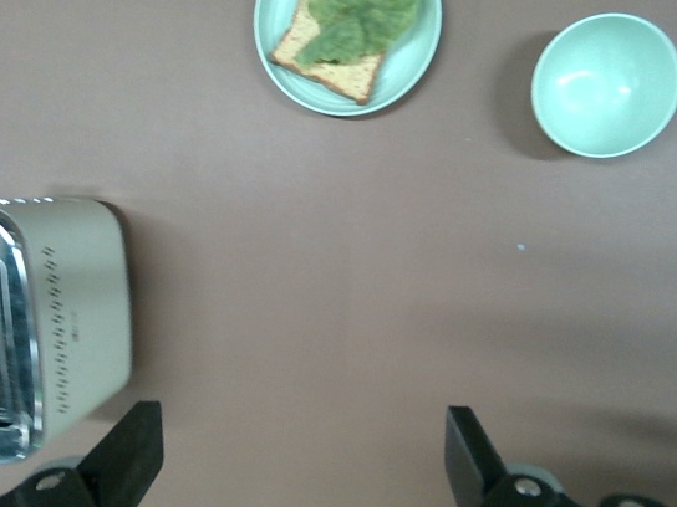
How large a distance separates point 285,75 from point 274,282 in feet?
0.787

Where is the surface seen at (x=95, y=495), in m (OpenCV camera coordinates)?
(-0.056, 0.056, 0.111)

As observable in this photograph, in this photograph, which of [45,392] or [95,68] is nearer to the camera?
[45,392]

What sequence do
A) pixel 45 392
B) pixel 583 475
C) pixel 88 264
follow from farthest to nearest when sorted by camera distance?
pixel 583 475 → pixel 88 264 → pixel 45 392

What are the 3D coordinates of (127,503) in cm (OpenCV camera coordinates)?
(-5.6, 6.6, 12.7)

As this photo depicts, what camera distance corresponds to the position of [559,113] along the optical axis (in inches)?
19.82

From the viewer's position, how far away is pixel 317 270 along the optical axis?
1.878 feet

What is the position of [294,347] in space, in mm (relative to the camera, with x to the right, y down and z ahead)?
(-54, 114, 589)

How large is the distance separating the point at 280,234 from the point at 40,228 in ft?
0.808

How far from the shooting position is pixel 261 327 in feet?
1.937

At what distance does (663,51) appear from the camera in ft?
1.494

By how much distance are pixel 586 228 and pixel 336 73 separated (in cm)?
32.2

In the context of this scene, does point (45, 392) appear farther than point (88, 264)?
No

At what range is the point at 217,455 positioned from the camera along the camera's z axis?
2.037 feet

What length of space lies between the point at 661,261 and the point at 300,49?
0.457 meters

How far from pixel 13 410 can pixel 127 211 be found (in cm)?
24.8

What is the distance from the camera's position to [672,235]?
1.706 feet

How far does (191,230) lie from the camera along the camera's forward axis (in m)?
0.585

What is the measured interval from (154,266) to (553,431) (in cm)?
51.8

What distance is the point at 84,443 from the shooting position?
641mm

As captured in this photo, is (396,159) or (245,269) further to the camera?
(245,269)

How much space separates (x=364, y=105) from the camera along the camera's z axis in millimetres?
531

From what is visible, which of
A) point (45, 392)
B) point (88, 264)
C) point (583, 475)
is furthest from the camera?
point (583, 475)
